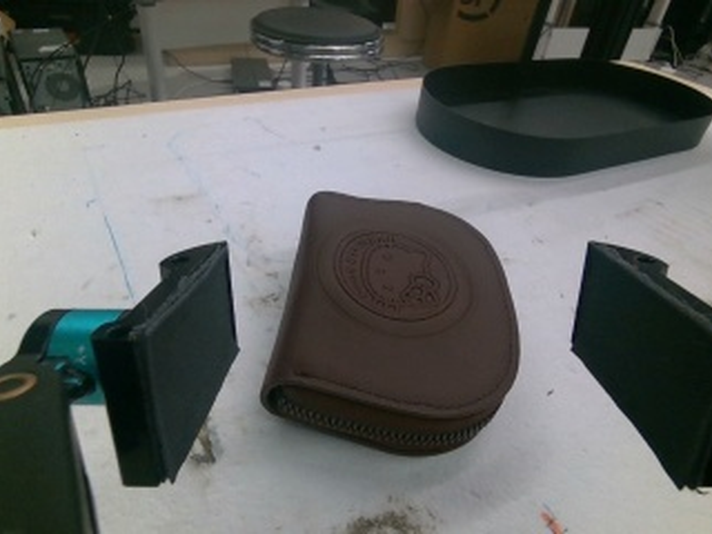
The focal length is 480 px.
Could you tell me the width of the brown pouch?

8.4 cm.

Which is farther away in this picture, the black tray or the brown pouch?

The black tray.

